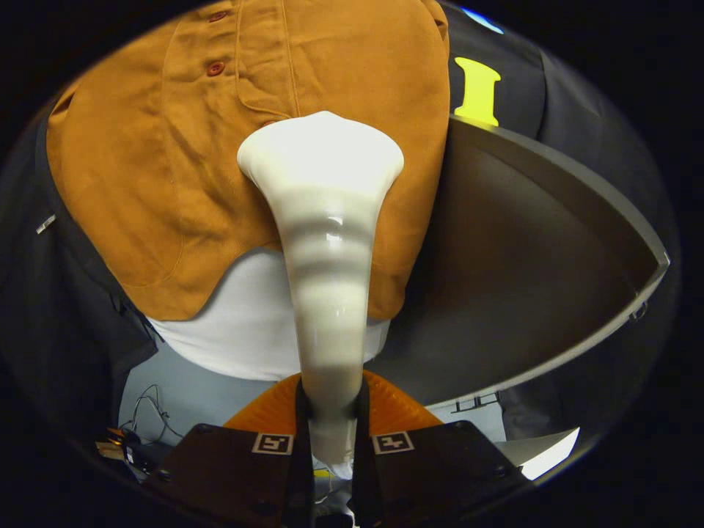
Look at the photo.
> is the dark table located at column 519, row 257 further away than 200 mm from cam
No
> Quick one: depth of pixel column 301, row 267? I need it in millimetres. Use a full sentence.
From where the picture was taken, pixel column 301, row 267 is about 113 mm away.
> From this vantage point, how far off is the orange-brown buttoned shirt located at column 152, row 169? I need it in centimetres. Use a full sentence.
The distance between the lens and the orange-brown buttoned shirt located at column 152, row 169 is 12.6 cm.
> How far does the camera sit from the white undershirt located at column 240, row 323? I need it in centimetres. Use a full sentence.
The distance from the camera to the white undershirt located at column 240, row 323 is 22.9 cm.
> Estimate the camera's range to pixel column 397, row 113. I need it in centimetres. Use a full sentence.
Along the camera's viewing axis, pixel column 397, row 113 is 13.1 cm out.
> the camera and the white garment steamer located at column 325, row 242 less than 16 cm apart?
Yes
